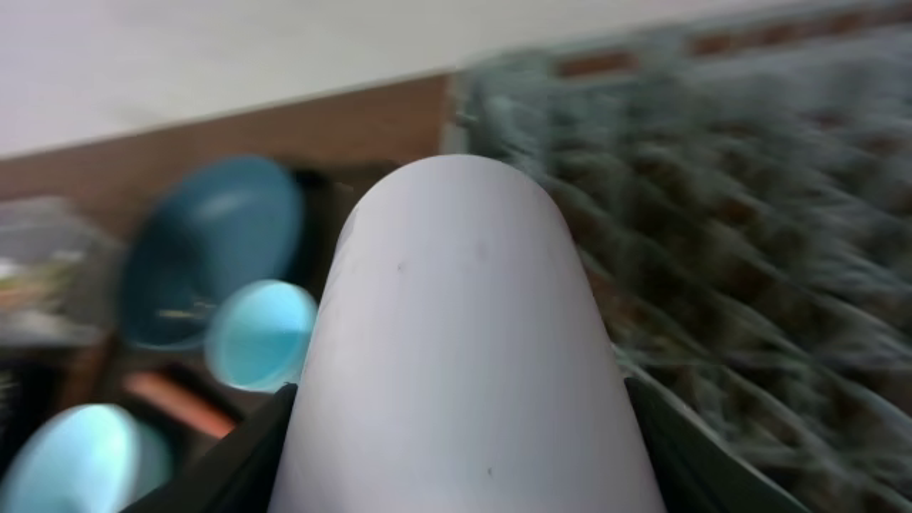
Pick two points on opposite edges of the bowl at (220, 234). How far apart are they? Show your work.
Actual size ≈ 20.1 cm
Edge pixels: (120, 319), (293, 179)
Apparent size = √((293 − 120)² + (319 − 179)²) = 223 px
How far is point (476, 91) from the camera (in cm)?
37.0
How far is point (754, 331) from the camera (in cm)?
28.8
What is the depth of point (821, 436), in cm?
25.5
